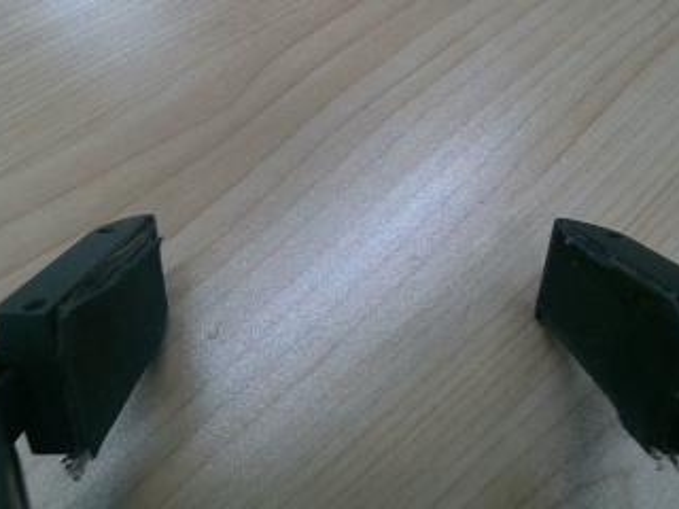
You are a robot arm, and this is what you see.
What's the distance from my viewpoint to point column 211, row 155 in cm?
11.8 centimeters
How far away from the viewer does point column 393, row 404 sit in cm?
9.6 centimeters
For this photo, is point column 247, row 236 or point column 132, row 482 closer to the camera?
point column 132, row 482
